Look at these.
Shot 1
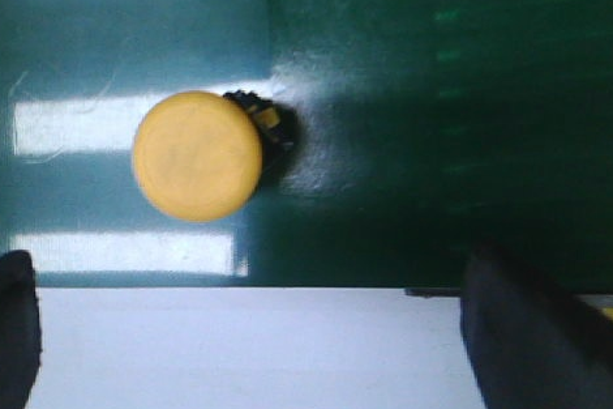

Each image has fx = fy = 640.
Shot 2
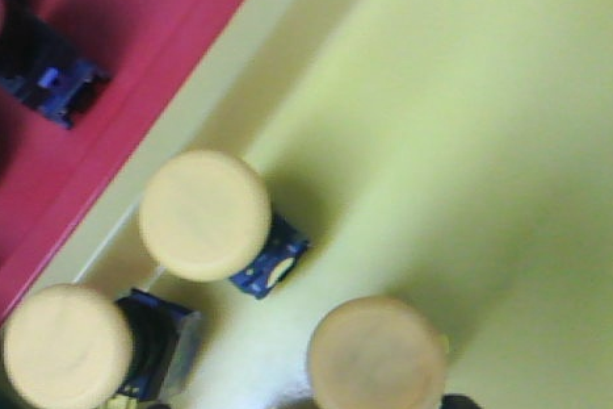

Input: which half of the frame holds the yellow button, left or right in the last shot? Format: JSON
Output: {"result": "left"}
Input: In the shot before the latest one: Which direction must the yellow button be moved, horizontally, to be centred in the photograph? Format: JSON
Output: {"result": "right"}
